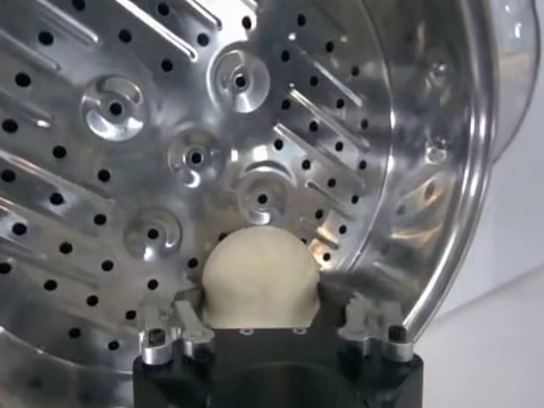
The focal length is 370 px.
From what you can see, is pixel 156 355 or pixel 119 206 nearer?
pixel 156 355

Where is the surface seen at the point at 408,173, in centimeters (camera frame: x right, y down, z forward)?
(9.3, -2.1, 25.8)

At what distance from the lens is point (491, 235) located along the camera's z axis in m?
0.566

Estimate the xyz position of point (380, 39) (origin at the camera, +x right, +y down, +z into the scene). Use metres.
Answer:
(0.070, -0.107, 0.243)

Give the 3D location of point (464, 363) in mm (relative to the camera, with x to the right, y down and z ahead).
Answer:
(249, 206, 483)

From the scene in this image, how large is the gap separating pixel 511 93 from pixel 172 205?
1.589ft

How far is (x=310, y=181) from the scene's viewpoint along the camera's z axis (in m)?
0.251

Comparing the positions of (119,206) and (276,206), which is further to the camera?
(276,206)

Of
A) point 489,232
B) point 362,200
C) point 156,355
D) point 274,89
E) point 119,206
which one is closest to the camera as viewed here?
point 156,355

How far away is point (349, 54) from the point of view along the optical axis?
0.793 ft

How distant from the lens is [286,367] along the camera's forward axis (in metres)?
0.137

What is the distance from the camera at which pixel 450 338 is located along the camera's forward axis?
1.718ft

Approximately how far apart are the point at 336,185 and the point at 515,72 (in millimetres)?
293

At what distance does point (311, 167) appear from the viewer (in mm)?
249

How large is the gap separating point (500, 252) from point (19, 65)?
2.122 feet

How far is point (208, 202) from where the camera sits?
221 millimetres

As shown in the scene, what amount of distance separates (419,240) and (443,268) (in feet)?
0.077

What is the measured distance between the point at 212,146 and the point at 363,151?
0.112 metres

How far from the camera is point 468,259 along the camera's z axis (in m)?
0.558

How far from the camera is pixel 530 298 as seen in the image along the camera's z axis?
57.4 centimetres

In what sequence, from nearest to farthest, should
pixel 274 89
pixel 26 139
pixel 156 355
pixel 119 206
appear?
pixel 156 355, pixel 26 139, pixel 119 206, pixel 274 89

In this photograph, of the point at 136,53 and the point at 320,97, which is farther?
the point at 320,97

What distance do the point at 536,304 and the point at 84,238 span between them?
2.070 ft
